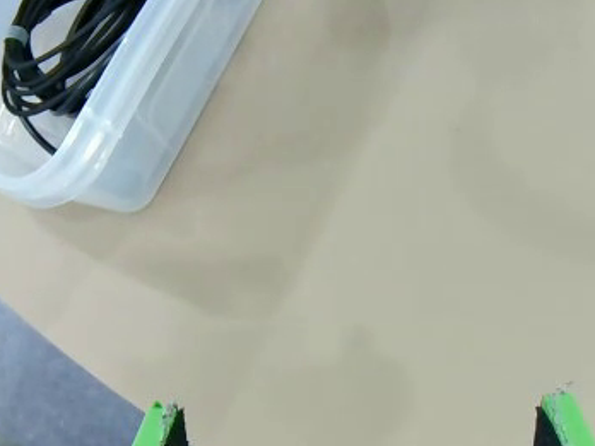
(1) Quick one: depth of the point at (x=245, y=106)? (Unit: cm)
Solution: Its depth is about 39.5 centimeters.
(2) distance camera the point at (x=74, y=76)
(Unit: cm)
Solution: About 35.3 centimeters.
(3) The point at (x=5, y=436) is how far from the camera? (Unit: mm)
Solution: I'd say 1409 millimeters.
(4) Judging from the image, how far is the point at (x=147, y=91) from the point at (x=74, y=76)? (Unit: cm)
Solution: About 6.8 centimeters.
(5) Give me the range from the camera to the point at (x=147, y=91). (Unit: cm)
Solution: That's 32.0 centimeters.
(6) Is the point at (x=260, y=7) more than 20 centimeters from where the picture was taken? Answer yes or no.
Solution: yes
